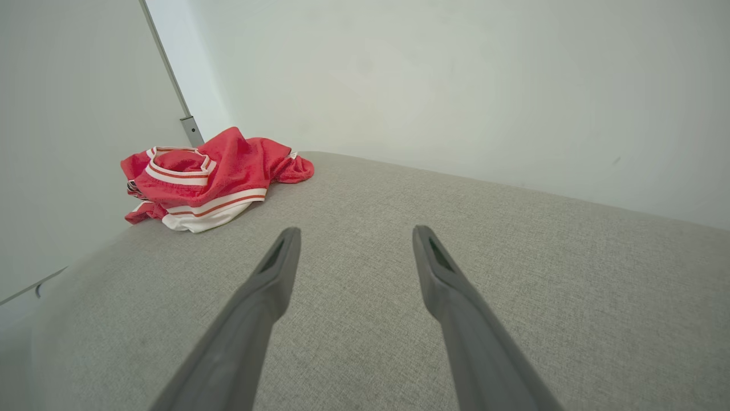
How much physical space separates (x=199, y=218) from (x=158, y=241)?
0.263 feet

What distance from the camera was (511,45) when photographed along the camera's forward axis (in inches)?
16.49

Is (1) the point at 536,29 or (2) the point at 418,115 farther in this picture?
(2) the point at 418,115

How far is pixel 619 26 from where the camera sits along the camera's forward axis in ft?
1.104

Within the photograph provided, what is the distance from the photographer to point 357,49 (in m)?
0.583

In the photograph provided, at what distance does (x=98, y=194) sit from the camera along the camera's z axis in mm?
851

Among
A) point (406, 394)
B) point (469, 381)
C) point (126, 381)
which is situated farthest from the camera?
point (126, 381)

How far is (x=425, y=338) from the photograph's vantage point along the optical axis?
18.7 centimetres

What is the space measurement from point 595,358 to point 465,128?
0.455 meters

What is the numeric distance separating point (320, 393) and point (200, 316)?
138mm

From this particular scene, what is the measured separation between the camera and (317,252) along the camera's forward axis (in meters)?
0.277

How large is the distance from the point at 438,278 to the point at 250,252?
10.15 inches

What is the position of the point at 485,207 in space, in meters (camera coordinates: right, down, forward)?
(0.130, -0.022, 0.305)

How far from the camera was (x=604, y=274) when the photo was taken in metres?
0.208

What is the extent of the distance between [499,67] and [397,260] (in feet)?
1.293

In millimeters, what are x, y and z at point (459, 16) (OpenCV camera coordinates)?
(152, -341, 443)

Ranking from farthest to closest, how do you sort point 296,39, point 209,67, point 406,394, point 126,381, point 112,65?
point 209,67, point 112,65, point 296,39, point 126,381, point 406,394

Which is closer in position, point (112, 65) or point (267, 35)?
point (267, 35)

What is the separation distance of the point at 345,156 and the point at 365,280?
0.329 m

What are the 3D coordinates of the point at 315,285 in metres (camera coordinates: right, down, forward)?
(-0.044, 0.050, 0.242)

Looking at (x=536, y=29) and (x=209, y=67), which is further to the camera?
(x=209, y=67)

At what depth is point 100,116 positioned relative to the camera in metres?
0.806

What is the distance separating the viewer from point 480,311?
73 mm
